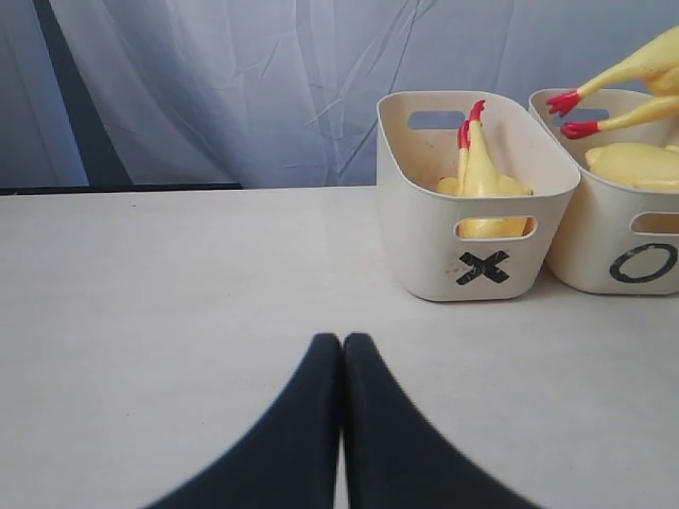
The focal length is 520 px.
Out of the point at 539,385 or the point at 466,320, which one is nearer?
the point at 539,385

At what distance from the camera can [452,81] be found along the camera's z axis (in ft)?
2.659

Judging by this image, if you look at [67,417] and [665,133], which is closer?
[67,417]

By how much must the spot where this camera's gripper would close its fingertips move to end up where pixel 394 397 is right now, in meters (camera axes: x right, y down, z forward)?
(0.008, -0.004, -0.032)

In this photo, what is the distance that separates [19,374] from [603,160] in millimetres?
605

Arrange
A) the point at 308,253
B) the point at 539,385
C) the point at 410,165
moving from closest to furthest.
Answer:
the point at 539,385 → the point at 308,253 → the point at 410,165

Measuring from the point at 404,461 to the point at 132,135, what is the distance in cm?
98.7

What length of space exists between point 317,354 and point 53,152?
1.132 metres

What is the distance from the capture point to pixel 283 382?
47.5 centimetres

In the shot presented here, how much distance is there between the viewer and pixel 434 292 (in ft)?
1.804

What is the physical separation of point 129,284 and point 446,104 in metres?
0.438

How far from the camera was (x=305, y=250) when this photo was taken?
0.628 m

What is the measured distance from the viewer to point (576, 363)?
50.6 centimetres

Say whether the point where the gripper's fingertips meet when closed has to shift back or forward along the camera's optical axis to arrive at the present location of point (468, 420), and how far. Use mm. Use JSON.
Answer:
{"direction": "forward", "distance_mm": 331}

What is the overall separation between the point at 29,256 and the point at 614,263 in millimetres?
643

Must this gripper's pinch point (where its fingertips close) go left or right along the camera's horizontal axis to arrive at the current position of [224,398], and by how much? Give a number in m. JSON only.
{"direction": "left", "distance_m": 0.101}

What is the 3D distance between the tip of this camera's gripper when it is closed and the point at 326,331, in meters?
0.412

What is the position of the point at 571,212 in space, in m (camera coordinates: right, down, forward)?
(0.239, -0.019, 0.540)

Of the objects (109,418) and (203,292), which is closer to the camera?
(109,418)

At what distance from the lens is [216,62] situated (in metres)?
0.799

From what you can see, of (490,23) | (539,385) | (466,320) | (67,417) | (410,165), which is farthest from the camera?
(490,23)

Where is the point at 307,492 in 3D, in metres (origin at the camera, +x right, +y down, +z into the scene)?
(-0.004, 0.030, 0.061)

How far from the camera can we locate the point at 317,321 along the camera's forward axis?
53.6cm

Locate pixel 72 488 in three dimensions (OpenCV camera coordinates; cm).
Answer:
(-19.8, 19.2, 39.4)

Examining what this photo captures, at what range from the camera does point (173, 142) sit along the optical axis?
0.963m

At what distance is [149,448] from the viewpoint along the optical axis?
1.383 feet

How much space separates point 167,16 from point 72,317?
465 millimetres
